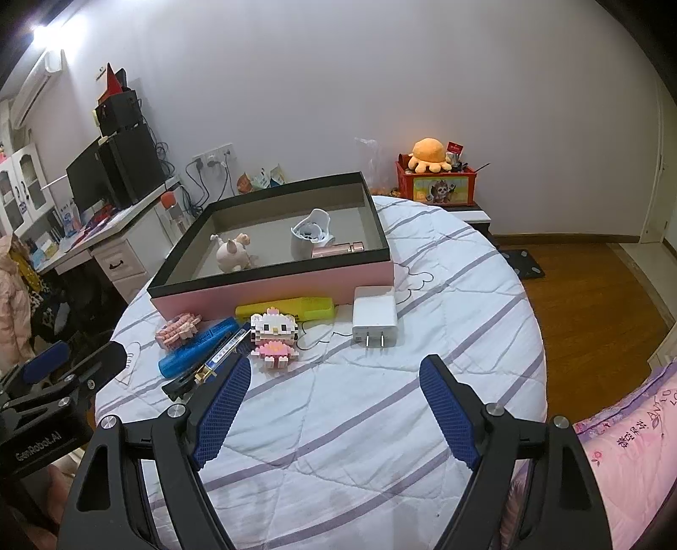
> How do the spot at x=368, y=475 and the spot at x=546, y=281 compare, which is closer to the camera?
spot at x=368, y=475
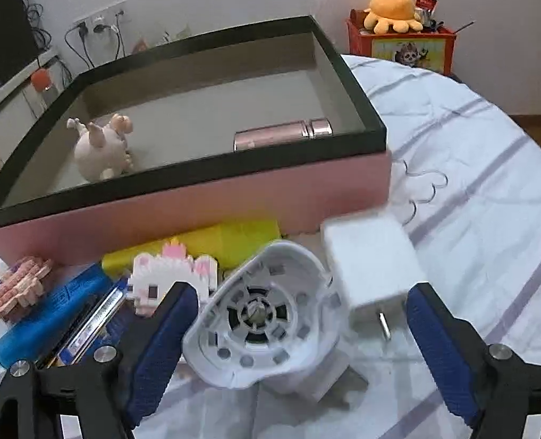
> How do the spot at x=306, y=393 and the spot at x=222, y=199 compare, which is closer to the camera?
spot at x=306, y=393
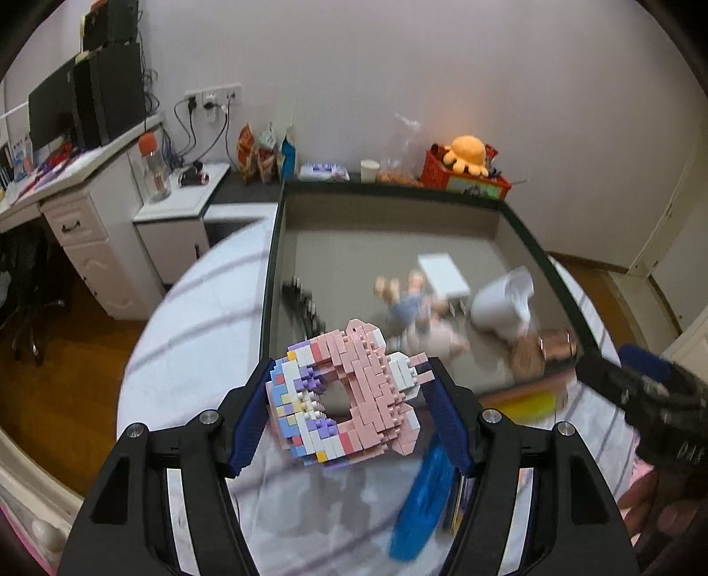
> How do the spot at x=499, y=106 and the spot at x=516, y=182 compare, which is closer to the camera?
spot at x=499, y=106
